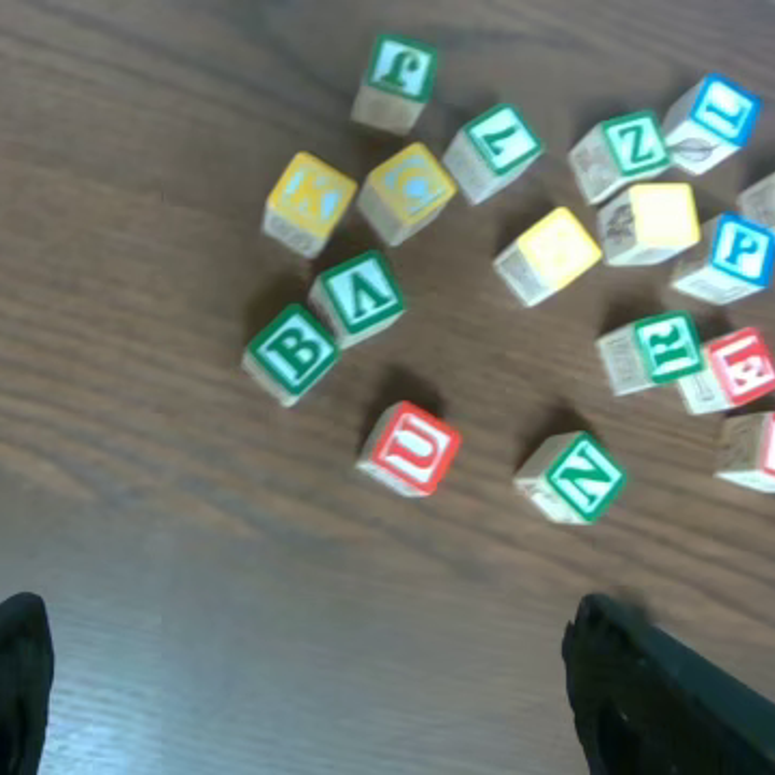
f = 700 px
The range from the camera to the block at pixel (554, 250) is 32 cm.
Measured against the claw, the block at pixel (554, 250) lies right.
